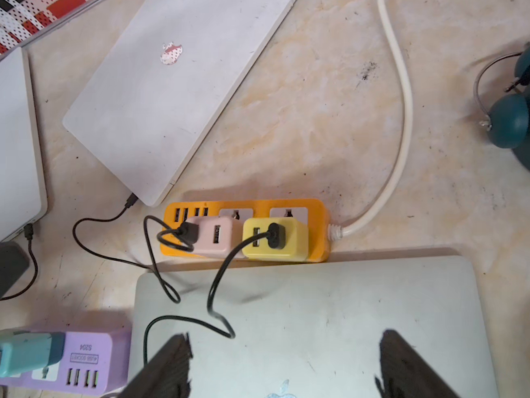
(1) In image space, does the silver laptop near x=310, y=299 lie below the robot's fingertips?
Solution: No
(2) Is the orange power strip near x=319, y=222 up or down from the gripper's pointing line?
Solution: down
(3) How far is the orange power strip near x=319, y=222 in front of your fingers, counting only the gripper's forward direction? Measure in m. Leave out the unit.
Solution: 0.130
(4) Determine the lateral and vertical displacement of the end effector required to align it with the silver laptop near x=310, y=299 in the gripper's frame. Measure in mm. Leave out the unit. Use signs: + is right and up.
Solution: (24, -81)
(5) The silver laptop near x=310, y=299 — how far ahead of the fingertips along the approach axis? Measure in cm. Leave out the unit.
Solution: 10.7
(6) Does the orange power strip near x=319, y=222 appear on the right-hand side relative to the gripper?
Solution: Yes
